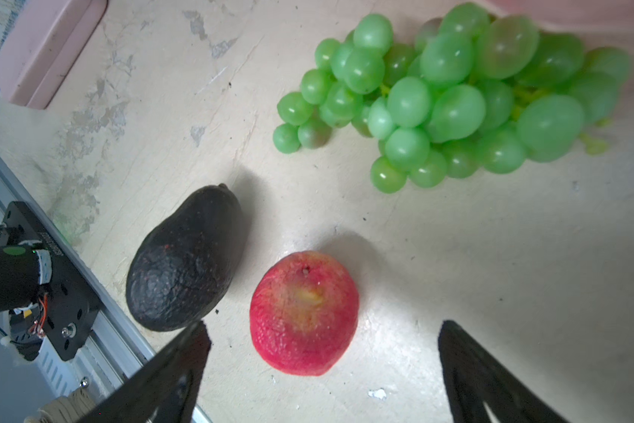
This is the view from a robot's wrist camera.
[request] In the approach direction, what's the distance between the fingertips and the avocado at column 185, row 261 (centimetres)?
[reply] 5.5cm.
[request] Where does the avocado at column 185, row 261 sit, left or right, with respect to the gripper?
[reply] Left.
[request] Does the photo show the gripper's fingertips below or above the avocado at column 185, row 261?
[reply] Below.
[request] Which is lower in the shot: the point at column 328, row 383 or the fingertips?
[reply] The point at column 328, row 383.
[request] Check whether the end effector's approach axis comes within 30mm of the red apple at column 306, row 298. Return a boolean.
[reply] True
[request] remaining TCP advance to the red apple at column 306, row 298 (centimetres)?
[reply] 2.9cm.
